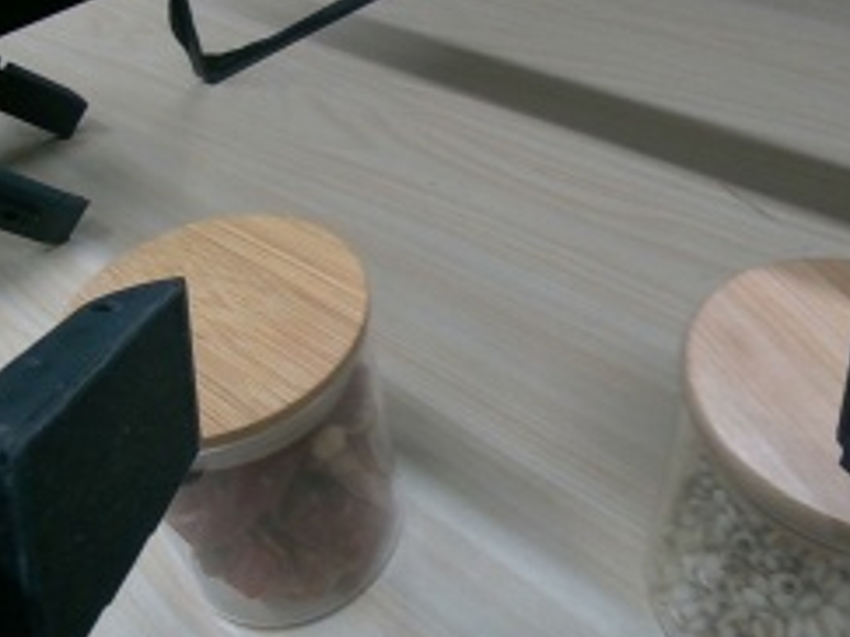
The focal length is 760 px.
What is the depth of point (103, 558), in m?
0.072
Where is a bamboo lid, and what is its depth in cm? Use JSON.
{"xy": [271, 271], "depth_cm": 17.1}
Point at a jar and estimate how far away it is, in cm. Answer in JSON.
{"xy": [285, 519], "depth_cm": 16.5}
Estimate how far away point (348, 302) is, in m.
0.161
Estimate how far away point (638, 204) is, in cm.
31.8
